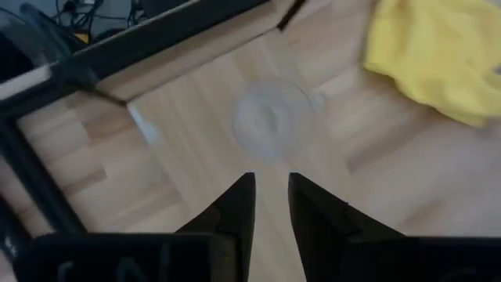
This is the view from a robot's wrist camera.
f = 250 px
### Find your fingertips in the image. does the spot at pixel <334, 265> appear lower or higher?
lower

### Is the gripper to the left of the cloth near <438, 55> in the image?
yes

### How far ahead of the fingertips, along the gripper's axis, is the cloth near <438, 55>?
28.0 cm

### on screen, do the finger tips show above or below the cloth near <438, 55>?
below

